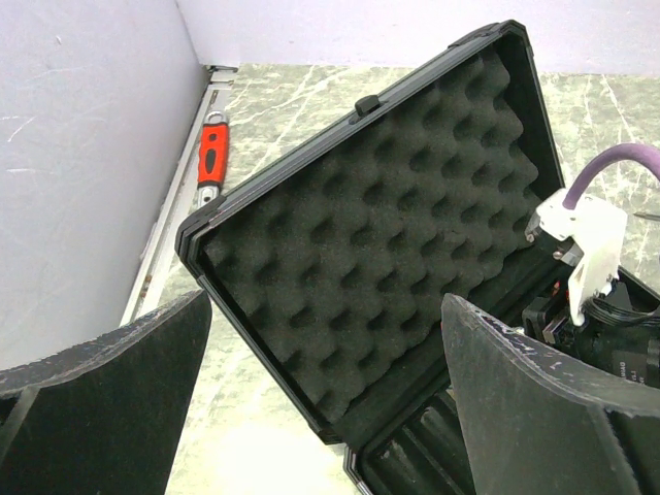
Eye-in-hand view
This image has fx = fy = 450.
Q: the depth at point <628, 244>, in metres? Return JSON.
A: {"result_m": 0.486}
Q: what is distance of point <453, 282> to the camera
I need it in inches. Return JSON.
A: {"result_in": 16.0}
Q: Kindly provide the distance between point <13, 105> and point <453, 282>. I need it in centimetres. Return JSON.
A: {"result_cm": 40.4}
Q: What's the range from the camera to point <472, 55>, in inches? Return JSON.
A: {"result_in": 13.6}
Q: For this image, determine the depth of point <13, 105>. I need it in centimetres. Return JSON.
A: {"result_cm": 37.2}
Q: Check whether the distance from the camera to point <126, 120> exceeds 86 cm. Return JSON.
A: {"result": false}
